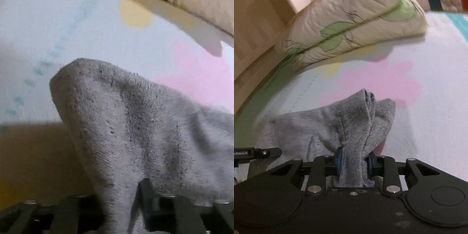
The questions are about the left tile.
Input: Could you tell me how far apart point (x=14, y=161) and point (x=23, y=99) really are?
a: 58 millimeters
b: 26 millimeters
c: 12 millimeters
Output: a
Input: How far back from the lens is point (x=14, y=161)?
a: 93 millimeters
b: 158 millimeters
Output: b
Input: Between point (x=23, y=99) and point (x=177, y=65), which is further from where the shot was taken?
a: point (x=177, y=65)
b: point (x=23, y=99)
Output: a
